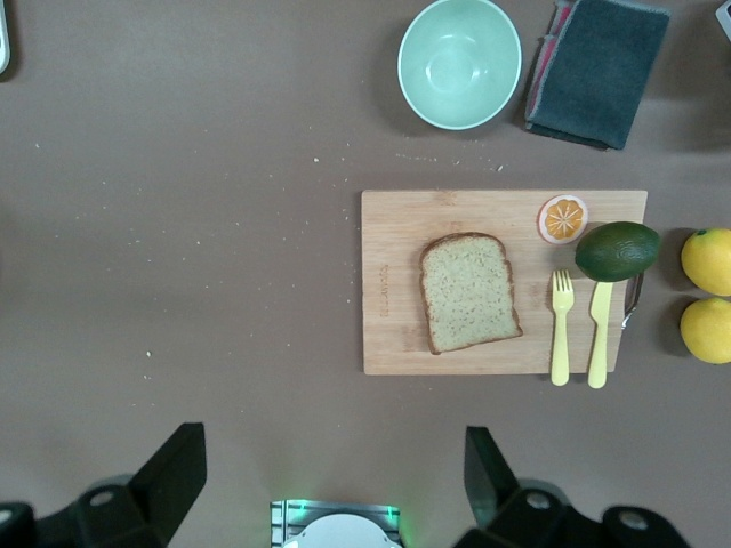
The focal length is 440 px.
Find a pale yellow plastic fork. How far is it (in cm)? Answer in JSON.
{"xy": [561, 325], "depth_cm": 54.8}
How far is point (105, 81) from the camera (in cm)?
48.5
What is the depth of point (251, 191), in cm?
52.1
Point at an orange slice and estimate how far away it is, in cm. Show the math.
Pixel: (563, 217)
Endpoints: (537, 219), (587, 219)
Size in pixels = 587 - 537 = 50 px
Real size: about 5.8 cm
Distance = focal length * real size / size in pixels = 440 * 5.8 / 50 = 51.0 cm
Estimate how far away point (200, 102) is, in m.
0.49
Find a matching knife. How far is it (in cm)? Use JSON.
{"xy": [600, 330], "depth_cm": 55.1}
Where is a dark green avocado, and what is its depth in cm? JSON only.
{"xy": [617, 251], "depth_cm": 46.3}
